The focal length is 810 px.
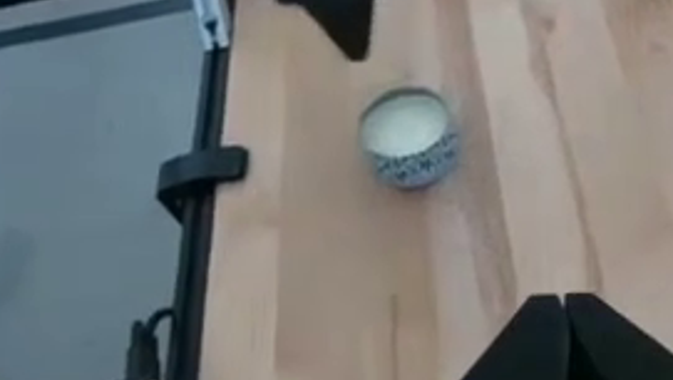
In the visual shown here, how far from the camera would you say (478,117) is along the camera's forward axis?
0.52 m

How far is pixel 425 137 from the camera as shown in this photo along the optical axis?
479mm

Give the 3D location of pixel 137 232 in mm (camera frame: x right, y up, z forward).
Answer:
(-383, -84, 1692)

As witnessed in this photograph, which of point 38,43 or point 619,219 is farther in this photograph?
point 38,43

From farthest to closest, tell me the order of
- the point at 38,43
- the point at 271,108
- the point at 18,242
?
the point at 38,43
the point at 18,242
the point at 271,108

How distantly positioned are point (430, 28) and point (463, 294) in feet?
0.73

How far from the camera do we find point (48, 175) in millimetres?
1863

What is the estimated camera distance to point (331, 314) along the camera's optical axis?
466 millimetres

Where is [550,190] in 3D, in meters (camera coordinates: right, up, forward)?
(0.129, 0.000, 0.471)

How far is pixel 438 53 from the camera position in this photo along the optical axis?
1.856 feet

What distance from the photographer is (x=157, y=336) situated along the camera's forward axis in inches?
19.33

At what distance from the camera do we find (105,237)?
67.18 inches

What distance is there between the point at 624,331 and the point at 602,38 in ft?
1.59

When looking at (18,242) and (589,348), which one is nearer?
(589,348)

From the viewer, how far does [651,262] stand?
42.2 cm

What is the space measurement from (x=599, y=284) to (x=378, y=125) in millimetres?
165

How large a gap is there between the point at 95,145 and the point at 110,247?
0.30 meters

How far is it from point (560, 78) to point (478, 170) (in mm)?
91

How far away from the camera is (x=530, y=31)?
55.4 cm

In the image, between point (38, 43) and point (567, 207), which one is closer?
point (567, 207)

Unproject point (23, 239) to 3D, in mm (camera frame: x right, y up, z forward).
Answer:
(-621, -101, 1764)

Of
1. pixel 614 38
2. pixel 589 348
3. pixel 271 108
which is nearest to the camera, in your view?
pixel 589 348

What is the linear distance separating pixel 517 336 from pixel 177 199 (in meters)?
0.49
